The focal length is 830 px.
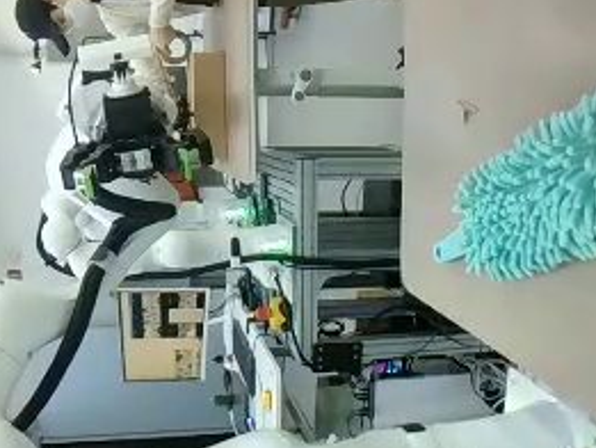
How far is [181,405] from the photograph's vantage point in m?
4.186

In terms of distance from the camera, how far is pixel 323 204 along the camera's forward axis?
2.742 metres

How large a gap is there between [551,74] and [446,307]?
0.335 metres

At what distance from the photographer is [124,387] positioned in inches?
162.80

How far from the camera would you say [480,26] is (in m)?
0.825

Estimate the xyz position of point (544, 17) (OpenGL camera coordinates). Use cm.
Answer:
(21.8, 18.6, -69.5)

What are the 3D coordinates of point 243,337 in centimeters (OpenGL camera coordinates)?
(-20.5, -42.2, -305.7)

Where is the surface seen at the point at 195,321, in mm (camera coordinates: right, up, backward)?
(-441, -414, -3497)

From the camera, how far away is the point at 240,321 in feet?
10.154

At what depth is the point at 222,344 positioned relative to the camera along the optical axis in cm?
336.6

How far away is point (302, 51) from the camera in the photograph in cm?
401.2

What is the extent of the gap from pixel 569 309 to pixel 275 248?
81.42 inches

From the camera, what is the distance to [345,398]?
278.1 cm

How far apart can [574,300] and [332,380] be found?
2113 millimetres

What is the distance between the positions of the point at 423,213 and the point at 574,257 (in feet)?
1.248

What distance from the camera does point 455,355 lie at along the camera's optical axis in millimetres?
2653
